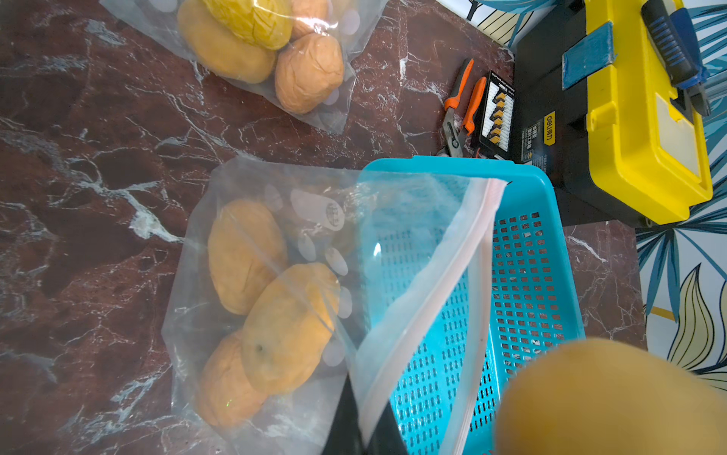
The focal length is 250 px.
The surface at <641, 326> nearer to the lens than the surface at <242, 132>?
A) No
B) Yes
A
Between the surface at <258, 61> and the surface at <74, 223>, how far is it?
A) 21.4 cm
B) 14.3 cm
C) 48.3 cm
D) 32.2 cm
A
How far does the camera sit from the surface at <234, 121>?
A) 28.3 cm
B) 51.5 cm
A
